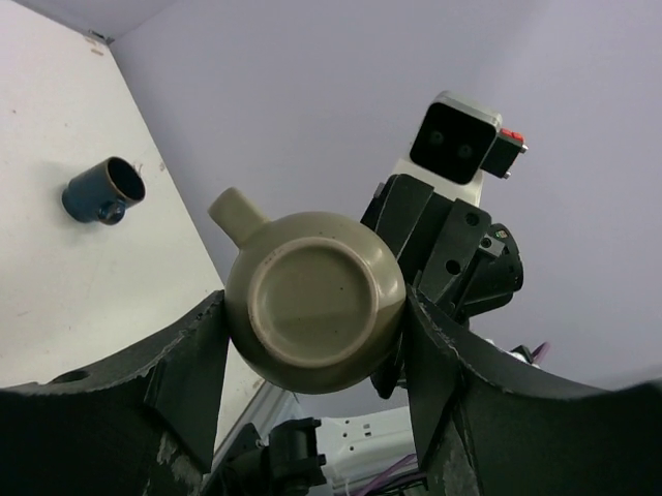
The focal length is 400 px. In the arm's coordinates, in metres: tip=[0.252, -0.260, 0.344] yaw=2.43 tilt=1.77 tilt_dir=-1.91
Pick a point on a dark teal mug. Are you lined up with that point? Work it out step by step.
Dark teal mug: pixel (99, 195)
Going straight down, the gripper lands at: (315, 317)
Gap right in the picture ≈ -0.086 m
Gap up in the picture ≈ 0.343 m
Picture right, in the arm's axes = (cos(yaw), sin(yaw)) = (cos(2.43), sin(2.43)) = (-0.757, 0.653)
Picture up, in the arm's axes = (-sin(yaw), cos(yaw)) = (-0.653, -0.757)
Move = gap right × picture right + gap up × picture up = -0.086 × (-0.757, 0.653) + 0.343 × (-0.653, -0.757) = (-0.159, -0.316) m
Target = tip + move = (0.252, -0.260) + (-0.159, -0.316) = (0.093, -0.576) m
Length of the move = √((-0.159)² + (-0.316)²) = 0.354 m
Lined up (within 0.02 m)? 0.354 ≥ 0.02, so no
